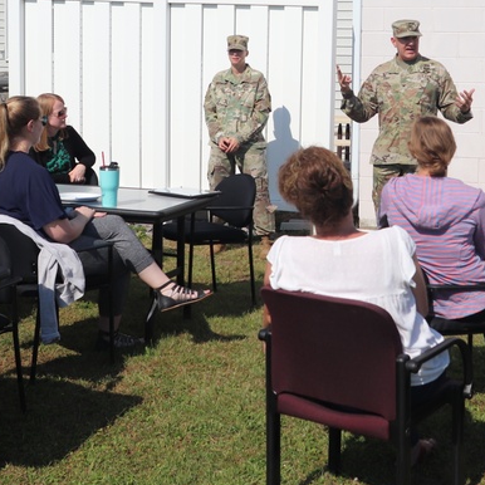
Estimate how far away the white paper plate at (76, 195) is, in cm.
540.6
